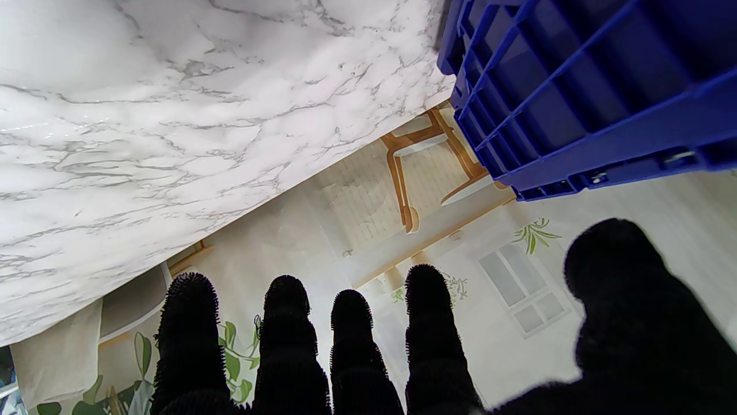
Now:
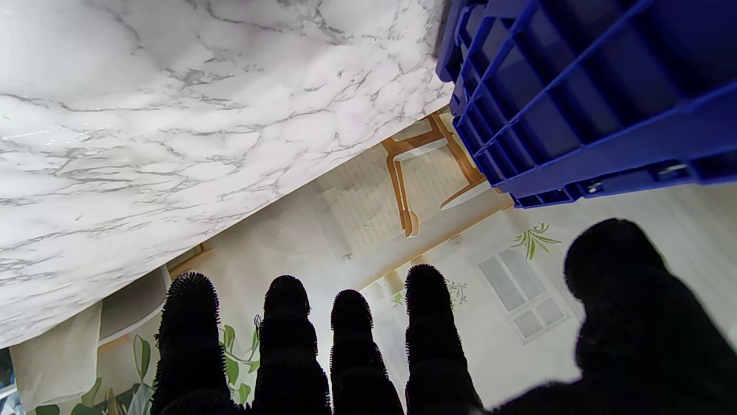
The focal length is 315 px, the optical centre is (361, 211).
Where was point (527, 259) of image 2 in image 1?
[527, 254]
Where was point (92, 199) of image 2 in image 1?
[92, 194]
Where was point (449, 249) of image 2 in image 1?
[450, 245]
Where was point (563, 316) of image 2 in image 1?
[564, 310]
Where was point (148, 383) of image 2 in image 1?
[150, 380]
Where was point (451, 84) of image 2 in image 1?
[452, 77]
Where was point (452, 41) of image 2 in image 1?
[454, 32]
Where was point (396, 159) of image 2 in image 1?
[396, 154]
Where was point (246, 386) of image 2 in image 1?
[248, 382]
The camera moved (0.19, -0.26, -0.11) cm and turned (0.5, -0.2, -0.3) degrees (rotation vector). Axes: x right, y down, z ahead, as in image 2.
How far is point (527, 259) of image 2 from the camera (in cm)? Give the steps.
Same point in image 1: (527, 254)
Lens distortion: small
With the camera's turn undone = (527, 254) rotated by (-0.5, 0.2, 0.3) degrees = (528, 258)
Parallax in x = 528 − 527 = 1 px, too small to triangulate
Estimated depth ≈ 58.0 cm
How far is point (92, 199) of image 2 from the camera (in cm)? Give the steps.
Same point in image 1: (92, 194)
Lens distortion: small
With the camera's turn undone = (92, 194) rotated by (-0.5, 0.2, 0.3) degrees = (94, 195)
Parallax in y = 195 − 199 = -4 px, too small to triangulate
Estimated depth ≈ 21.8 cm
